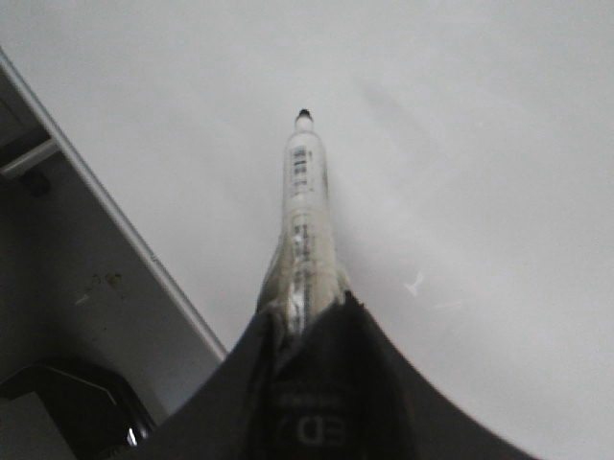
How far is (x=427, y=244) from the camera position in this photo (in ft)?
0.79

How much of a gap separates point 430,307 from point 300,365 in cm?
17.6

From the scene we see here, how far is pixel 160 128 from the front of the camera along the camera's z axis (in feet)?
1.14

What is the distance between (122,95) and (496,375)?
0.31 metres

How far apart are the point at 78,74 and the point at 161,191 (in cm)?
11.6

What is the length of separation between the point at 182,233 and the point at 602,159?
0.909ft

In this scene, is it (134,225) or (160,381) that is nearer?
(134,225)

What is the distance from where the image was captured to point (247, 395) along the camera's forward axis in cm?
7.7

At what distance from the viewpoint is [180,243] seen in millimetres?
371

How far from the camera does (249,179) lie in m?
0.31

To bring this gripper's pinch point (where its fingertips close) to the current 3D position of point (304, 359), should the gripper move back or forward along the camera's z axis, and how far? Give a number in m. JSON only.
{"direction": "back", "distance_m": 0.026}

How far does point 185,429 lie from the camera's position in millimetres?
69

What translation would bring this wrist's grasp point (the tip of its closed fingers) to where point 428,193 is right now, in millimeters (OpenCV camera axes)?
(59, -45, 119)

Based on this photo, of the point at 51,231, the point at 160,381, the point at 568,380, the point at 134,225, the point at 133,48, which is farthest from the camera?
the point at 51,231

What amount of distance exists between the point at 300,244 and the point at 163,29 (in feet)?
0.84

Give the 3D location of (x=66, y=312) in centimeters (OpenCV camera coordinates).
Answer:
(-51.5, 20.4, 103.4)

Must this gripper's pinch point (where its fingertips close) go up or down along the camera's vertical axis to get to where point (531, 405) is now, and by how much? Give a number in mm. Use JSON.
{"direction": "down", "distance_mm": 58}

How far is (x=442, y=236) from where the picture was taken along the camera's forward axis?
235mm

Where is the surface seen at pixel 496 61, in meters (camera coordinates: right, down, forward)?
(0.089, -0.073, 0.220)

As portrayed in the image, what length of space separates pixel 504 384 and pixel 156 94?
28.5 cm

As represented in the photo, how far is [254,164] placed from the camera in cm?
30.3

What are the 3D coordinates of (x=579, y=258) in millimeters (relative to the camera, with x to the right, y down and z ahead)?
(122, 17, 210)

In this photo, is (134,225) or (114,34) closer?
(114,34)

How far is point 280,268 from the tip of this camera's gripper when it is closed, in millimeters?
21

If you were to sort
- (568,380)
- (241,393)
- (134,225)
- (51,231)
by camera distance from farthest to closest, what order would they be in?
(51,231) → (134,225) → (568,380) → (241,393)

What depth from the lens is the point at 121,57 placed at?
0.35 m

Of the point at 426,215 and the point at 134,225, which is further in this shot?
the point at 134,225
